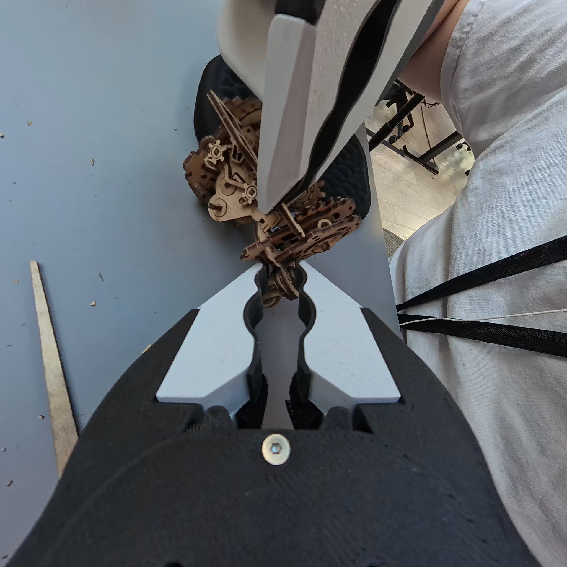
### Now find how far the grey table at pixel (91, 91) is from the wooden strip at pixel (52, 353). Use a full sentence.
The wooden strip at pixel (52, 353) and the grey table at pixel (91, 91) are 0.154 m apart.

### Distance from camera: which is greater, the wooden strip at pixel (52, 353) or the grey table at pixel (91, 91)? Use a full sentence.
Of the wooden strip at pixel (52, 353) and the grey table at pixel (91, 91), the camera is farther from the grey table.

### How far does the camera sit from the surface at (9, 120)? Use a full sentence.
The z-distance from the camera to the surface at (9, 120) is 0.120 m.

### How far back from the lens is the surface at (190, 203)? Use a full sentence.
In camera coordinates, the surface at (190, 203) has a depth of 0.161 m.

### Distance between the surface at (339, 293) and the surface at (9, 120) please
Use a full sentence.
The distance from the surface at (339, 293) to the surface at (9, 120) is 0.185 m.

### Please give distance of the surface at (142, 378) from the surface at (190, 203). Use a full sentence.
Going straight from the surface at (142, 378) to the surface at (190, 203) covers 0.125 m.

